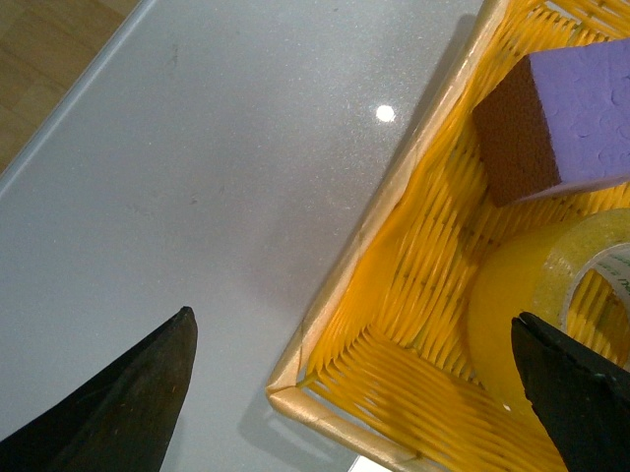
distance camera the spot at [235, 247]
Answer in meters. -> The depth is 0.221 meters.
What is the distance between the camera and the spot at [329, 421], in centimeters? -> Approximately 14.2 centimeters.
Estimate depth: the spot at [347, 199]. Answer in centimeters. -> The camera is 22.6 centimeters from the spot at [347, 199].
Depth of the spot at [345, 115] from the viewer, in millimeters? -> The spot at [345, 115] sits about 234 millimeters away.
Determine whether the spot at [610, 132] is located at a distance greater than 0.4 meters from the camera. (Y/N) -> N
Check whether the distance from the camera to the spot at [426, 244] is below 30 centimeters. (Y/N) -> Y
